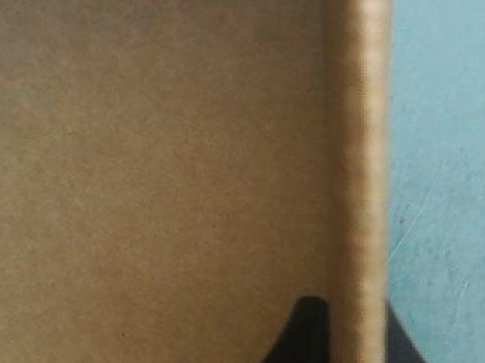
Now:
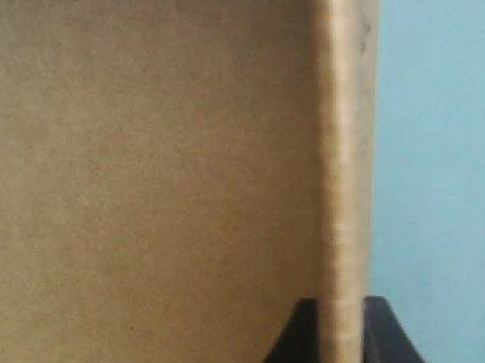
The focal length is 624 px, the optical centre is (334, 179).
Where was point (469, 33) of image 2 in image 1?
out of view
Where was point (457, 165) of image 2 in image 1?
out of view
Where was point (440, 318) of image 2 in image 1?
out of view
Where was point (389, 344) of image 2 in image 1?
on the gripper
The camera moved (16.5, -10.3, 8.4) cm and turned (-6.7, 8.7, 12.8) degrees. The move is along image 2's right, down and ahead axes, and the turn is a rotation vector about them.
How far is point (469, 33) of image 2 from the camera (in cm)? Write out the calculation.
In image 1: out of view, so can't triangulate
Depth ~ 31.4 cm
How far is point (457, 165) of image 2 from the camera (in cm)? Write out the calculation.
In image 1: out of view, so can't triangulate
Depth ~ 30.6 cm
